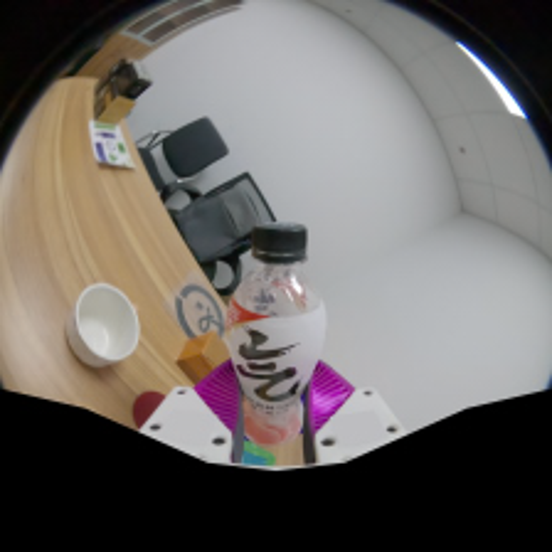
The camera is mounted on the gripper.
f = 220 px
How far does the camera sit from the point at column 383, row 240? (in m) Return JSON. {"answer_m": 1.610}
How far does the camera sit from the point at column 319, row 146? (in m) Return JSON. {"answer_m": 1.360}
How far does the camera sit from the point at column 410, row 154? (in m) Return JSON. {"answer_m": 1.303}
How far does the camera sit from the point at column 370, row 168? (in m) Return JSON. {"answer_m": 1.397}
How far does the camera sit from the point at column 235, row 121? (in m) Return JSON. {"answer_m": 1.293}
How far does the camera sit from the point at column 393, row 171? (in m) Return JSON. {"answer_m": 1.385}
